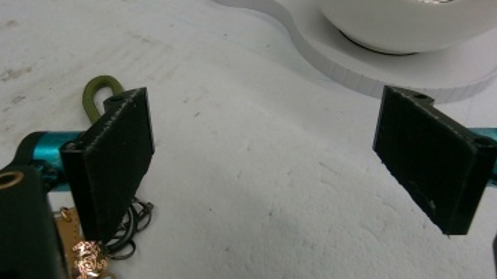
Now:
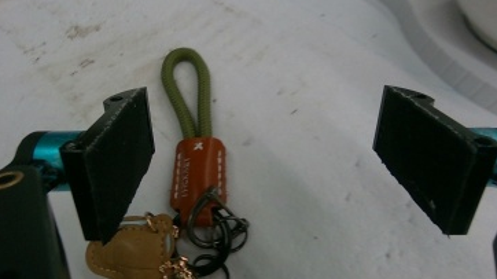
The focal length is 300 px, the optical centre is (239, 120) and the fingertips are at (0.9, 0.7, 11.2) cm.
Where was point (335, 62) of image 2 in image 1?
[234, 71]
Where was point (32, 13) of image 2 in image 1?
out of view
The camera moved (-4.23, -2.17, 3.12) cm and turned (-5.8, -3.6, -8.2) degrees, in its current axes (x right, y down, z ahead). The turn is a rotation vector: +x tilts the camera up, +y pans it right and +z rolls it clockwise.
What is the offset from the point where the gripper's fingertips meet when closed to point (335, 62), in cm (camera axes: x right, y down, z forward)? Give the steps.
In image 1: (234, 71)
Lens distortion: small
Corrected for the turn = (234, 71) rotated by (5.8, 3.6, 8.2) degrees = (262, 40)
Parallax in x = 262 − 335 = -73 px
Pixels from centre = 262 − 239 = 23 px
Depth = (focal length × move right − pixels from centre × move ahead) / parallax = (300 × (-4.23) − 23 × 3.12) / (-73) = (-1269 − 71.76) / (-73) = -1340.76 / (-73) = 18.4 cm
Right of the camera = (x − centre x) × depth / focal length = (335 − 239) × 18.4 / 300 = 5.9 cm
Down from the camera = (y − centre y) × depth / focal length = (62 − 120) × 18.4 / 300 = -3.6 cm
From the fingertips = (right, down, depth) − fingertips = (5.9, -3.6, 18.4) − (0.9, 0.7, 11.2) = (5.0, -4.3, 7.2) cm
Between the fingers? no
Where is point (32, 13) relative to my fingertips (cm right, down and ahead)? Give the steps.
In image 1: out of view, so can't triangulate
Depth by eye ≈ 20.1 cm
Right of the camera ≈ -14.1 cm
Down from the camera ≈ -7.3 cm
From the fingertips = (right, down, depth) − fingertips = (-14.1, -7.3, 20.1) − (0.9, 0.7, 11.2) = (-15.0, -8.0, 8.9) cm
Between the fingers? no
